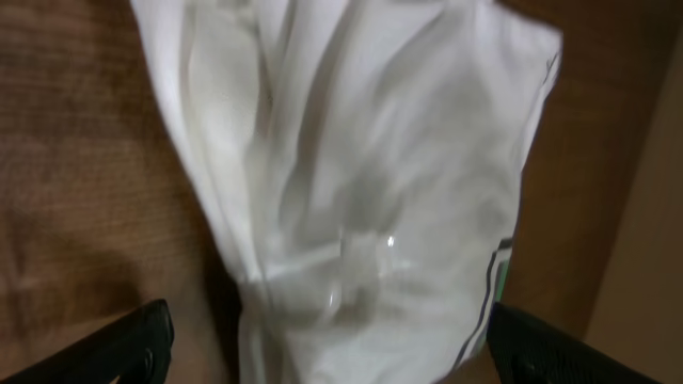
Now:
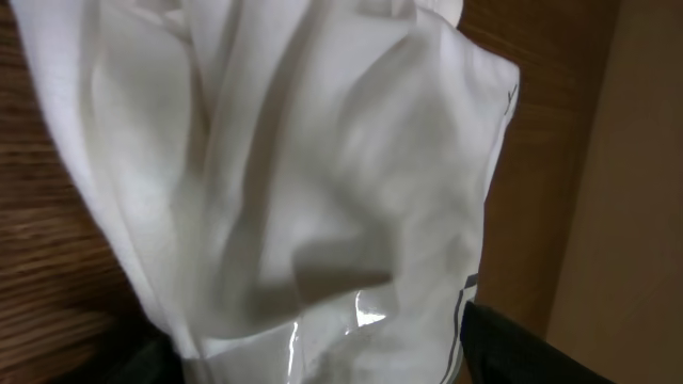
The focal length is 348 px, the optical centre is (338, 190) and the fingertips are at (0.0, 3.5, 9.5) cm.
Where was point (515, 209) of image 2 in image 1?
[560, 192]
